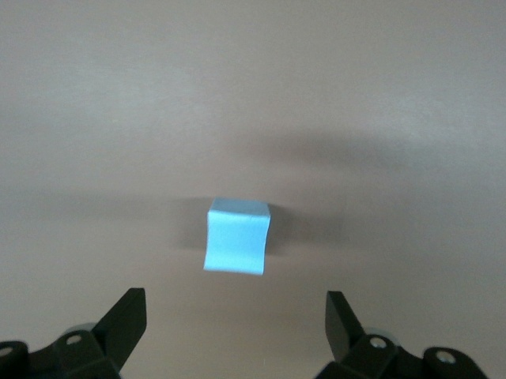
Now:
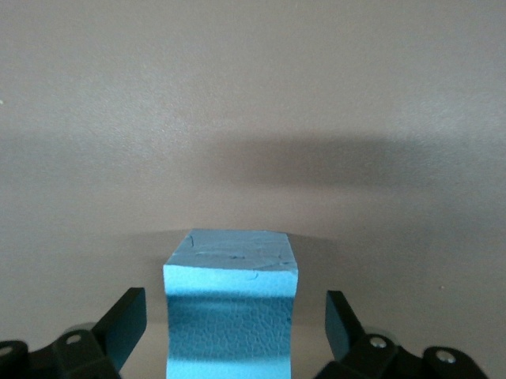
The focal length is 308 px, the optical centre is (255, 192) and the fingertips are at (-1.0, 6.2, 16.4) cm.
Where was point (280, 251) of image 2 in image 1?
[263, 209]
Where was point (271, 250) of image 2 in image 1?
[258, 209]
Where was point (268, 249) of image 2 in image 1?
[257, 208]
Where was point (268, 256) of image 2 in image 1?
[256, 211]
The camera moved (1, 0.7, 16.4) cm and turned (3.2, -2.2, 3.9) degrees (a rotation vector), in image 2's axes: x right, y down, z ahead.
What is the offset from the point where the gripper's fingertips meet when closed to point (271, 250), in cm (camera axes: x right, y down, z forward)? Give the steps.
In image 1: (258, 209)
Lens distortion: small, but the point shifts too little to triangulate reliably
Estimated depth ≈ 15.5 cm
Right of the camera = (x − centre x) × depth ÷ focal length = (271 − 255) × 15.5 ÷ 308 = 0.8 cm
Down from the camera = (y − centre y) × depth ÷ focal length = (250 − 192) × 15.5 ÷ 308 = 2.9 cm
From the fingertips = (right, down, depth) − fingertips = (0.8, 2.9, 15.5) − (-1.0, 6.2, 16.4) = (1.8, -3.3, -0.9) cm
Between the fingers? no
